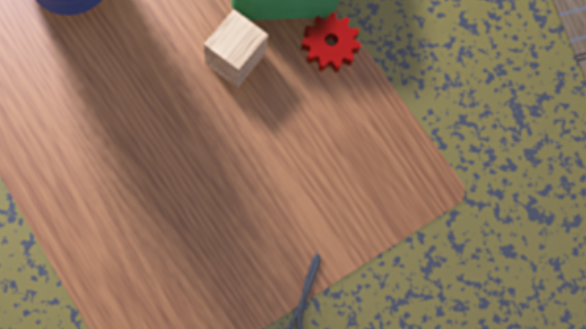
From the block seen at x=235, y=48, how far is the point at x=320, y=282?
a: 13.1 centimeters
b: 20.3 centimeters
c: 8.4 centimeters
b
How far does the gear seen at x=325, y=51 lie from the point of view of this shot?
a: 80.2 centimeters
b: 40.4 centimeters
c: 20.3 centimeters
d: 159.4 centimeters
a
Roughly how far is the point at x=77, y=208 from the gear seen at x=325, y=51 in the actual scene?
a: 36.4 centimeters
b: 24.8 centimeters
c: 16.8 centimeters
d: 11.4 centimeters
b
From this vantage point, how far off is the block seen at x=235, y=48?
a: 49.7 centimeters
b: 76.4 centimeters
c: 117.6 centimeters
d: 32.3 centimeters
b
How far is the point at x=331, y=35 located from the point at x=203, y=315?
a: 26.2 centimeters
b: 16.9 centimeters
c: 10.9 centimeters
a
